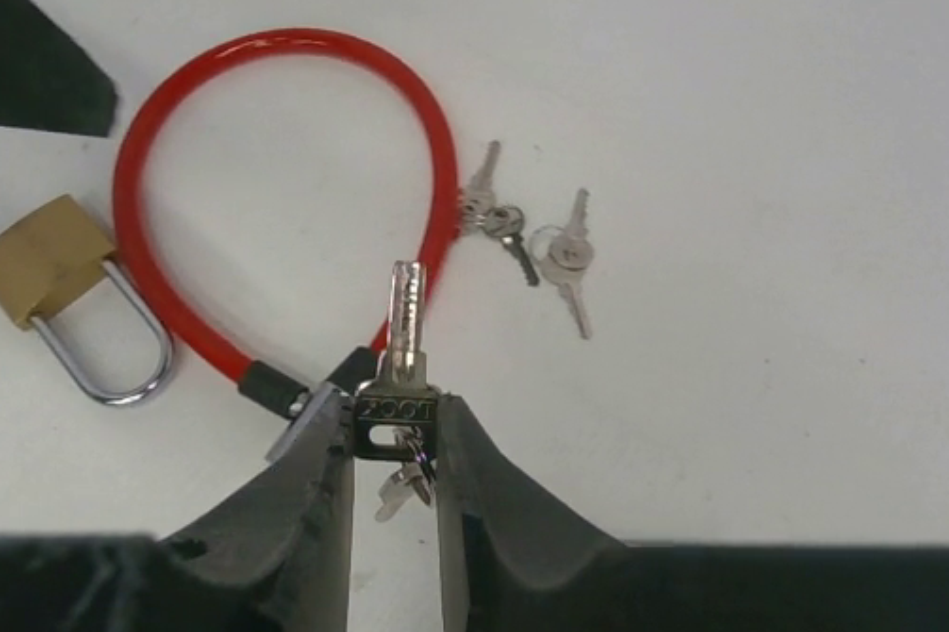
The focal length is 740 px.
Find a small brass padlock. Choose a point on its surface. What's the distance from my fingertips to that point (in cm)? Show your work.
Where the fingertips would meet: pixel (397, 413), depth ≈ 14.9 cm
Small brass padlock: pixel (55, 253), depth ≈ 34.0 cm
Ahead = object depth − fingertip depth = 34.0 − 14.9 = 19.1 cm
Right of the fingertips ≈ -16.1 cm
Down from the fingertips ≈ -5.1 cm
Straight-line distance = √(ahead² + right² + down²) = √(19.1² + (-16.1)² + (-5.1)²) = 25.5 cm
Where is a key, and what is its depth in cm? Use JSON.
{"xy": [504, 221], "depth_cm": 34.1}
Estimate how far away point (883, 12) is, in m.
0.38
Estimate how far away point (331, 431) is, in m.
0.12
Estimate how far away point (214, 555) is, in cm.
7.1
